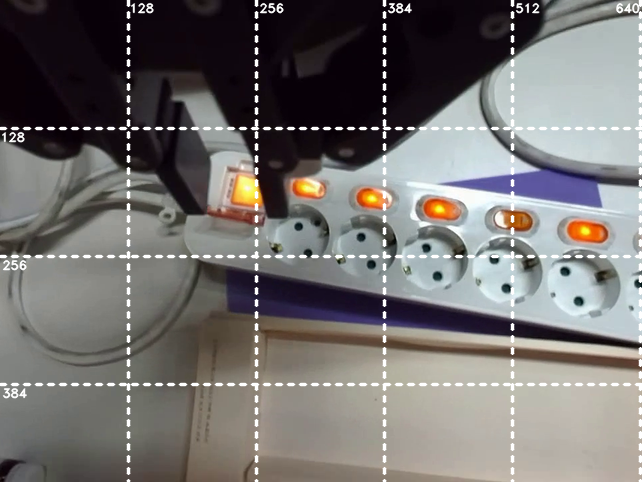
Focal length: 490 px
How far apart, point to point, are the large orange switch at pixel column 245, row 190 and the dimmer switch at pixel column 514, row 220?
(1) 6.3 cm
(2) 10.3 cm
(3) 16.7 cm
3
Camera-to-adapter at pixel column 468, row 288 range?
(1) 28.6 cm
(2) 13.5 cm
1
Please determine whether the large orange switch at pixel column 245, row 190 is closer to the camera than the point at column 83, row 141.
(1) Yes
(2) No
2
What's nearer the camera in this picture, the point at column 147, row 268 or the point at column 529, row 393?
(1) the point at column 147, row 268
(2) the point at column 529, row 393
2
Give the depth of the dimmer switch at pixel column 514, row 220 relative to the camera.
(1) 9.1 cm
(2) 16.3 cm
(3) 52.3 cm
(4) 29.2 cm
4
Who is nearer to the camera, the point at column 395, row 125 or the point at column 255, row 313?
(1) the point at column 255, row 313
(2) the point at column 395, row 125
2
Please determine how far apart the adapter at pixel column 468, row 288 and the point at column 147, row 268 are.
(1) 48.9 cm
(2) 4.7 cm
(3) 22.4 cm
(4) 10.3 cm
3
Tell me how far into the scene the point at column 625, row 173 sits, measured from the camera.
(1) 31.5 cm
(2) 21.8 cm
1
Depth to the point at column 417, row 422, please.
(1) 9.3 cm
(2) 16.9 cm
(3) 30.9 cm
3
